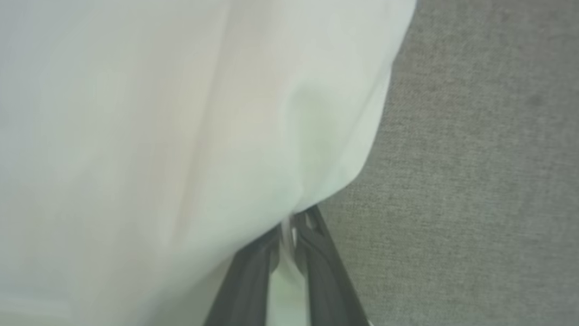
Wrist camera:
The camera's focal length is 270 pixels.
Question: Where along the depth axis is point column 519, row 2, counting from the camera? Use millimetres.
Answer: 101

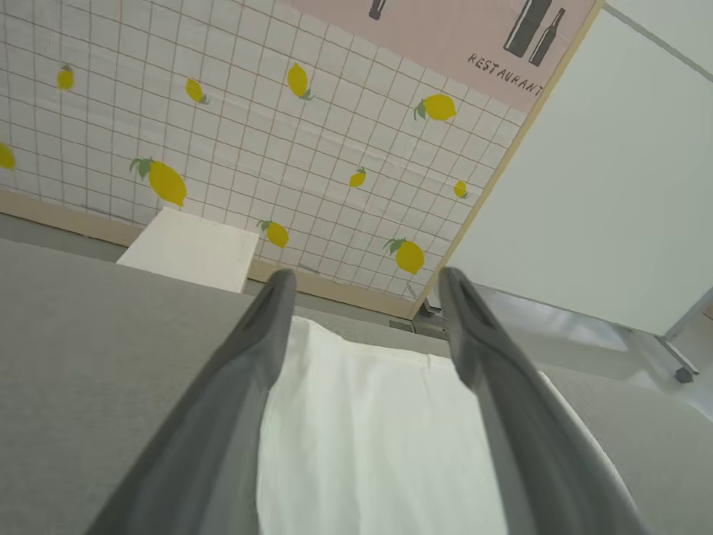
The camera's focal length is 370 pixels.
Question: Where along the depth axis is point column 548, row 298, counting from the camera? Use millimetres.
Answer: 1266

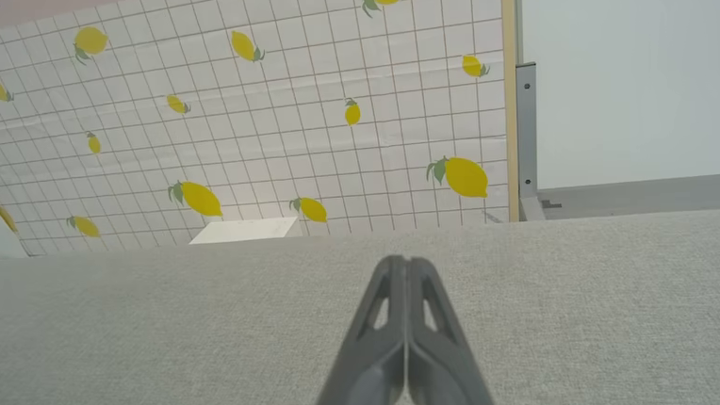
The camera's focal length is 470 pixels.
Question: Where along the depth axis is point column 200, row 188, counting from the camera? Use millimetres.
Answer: 1015

